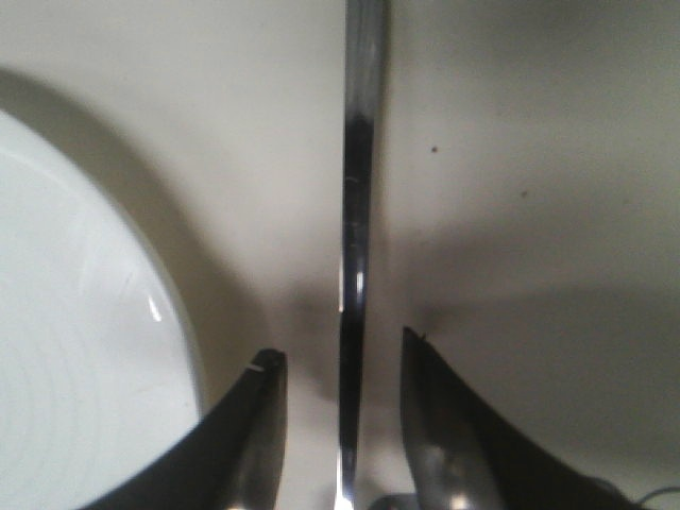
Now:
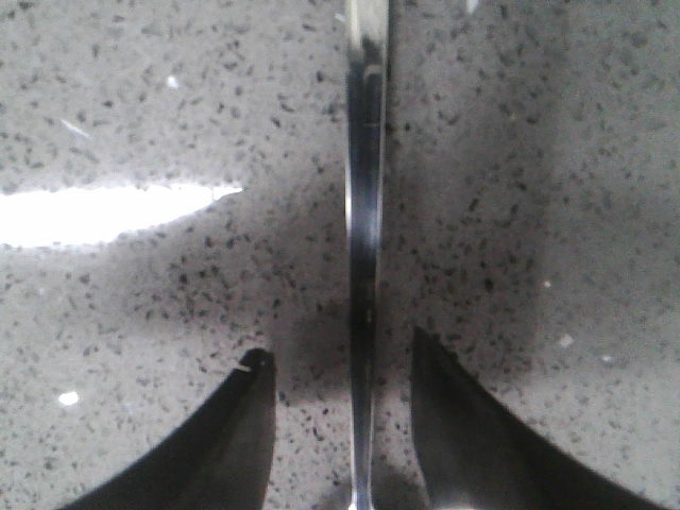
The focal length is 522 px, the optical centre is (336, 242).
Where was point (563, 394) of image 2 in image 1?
out of view
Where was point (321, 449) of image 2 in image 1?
out of view
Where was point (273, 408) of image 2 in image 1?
on the gripper
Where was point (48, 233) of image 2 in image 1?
out of view
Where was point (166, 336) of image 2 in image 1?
out of view
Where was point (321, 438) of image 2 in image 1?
out of view
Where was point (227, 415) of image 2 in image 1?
on the gripper
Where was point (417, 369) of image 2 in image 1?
on the gripper
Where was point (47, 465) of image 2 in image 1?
out of view
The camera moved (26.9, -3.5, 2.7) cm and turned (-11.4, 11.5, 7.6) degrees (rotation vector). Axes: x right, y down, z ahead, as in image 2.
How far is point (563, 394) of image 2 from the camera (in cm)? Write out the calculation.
Match in image 1: out of view, so can't triangulate
Depth: about 14.0 cm
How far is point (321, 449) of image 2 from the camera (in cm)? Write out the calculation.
Match in image 1: out of view, so can't triangulate
Depth: about 14.0 cm
